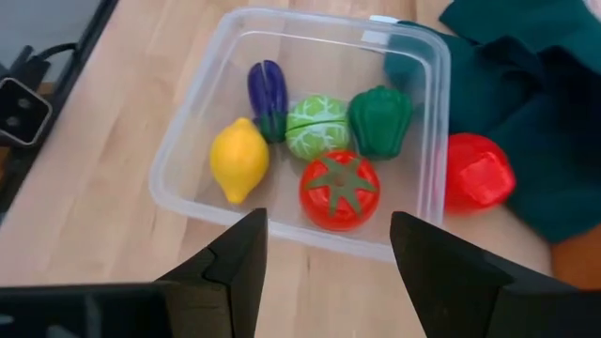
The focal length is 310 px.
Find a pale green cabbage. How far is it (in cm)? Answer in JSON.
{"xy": [315, 126], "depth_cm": 21.9}
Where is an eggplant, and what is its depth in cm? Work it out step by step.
Location: (266, 86)
Endpoints: (251, 104), (287, 99)
Apparent span = sqrt((287 - 251)**2 + (104 - 99)**2) = 36 px
Actual span ~ 2.9 cm
Depth = focal length * actual span / apparent span = 310 * 2.9 / 36 = 25.0 cm
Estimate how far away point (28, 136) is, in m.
0.254
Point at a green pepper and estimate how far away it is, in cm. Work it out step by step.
Location: (381, 119)
Endpoints: (348, 115), (406, 129)
Apparent span = sqrt((406 - 348)**2 + (129 - 115)**2) = 60 px
Actual span ~ 4.5 cm
Depth = focal length * actual span / apparent span = 310 * 4.5 / 60 = 23.2 cm
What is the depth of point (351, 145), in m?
0.235
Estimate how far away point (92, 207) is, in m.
0.246
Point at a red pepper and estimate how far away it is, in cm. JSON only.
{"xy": [479, 173], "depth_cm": 19.1}
